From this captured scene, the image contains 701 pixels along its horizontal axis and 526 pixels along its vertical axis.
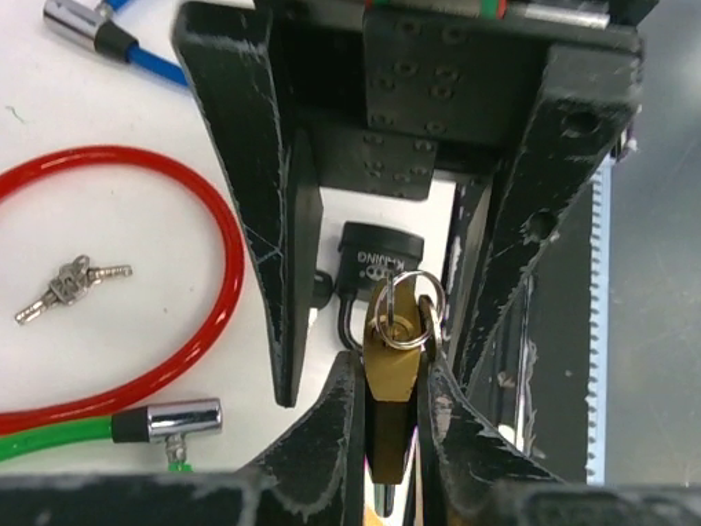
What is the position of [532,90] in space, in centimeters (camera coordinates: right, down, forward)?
(4.3, -4.1, 14.0)

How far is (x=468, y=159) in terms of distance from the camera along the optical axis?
0.20m

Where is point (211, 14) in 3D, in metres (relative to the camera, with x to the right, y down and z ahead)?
(-0.028, -0.051, 0.127)

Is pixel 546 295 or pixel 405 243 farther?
pixel 546 295

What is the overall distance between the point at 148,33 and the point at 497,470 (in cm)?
47.0

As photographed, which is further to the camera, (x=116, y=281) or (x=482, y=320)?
(x=116, y=281)

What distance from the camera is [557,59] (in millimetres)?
121

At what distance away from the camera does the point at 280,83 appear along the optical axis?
0.14 metres

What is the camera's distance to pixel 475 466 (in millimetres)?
76

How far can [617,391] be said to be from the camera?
412 millimetres

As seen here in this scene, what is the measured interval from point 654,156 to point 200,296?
1.335ft

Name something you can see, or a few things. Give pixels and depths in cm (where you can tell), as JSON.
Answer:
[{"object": "key", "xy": [395, 325], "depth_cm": 12.9}, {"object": "gold lock", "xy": [390, 420]}]

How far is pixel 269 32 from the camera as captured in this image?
0.13m

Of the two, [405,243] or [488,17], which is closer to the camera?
[488,17]

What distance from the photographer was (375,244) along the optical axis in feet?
1.30

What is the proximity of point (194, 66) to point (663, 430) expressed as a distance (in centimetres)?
40.9

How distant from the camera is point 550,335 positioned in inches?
16.54

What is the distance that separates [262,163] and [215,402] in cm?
22.6
